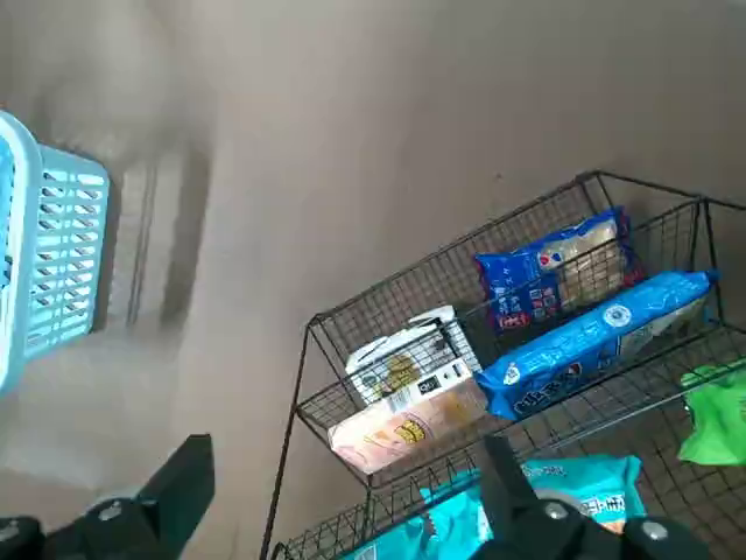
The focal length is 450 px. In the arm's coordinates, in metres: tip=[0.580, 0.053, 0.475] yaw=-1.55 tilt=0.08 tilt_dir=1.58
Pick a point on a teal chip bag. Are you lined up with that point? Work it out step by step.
Teal chip bag: at (597, 483)
Spot straight below the gripper: (396, 282)
Offset right in the picture ~ 0.121 m
Offset up in the picture ~ -0.065 m
Picture right, in the arm's axes = (cos(yaw), sin(yaw)) = (cos(-1.55), sin(-1.55)) = (0.021, -1.000)
Picture up, in the arm's axes = (-sin(yaw), cos(yaw)) = (1.000, 0.021)
Move = offset right * picture right + offset up * picture up = 0.121 * (0.021, -1.000) + (-0.065) * (1.000, 0.021) = (-0.062, -0.122) m
Goal = tip + move = (0.580, 0.053) + (-0.062, -0.122) = (0.518, -0.069) m
Distance to move = sqrt((-0.062)**2 + (-0.122)**2) = 0.137 m
Lined up (within 0.02 m)? 0.137 >= 0.02, so no
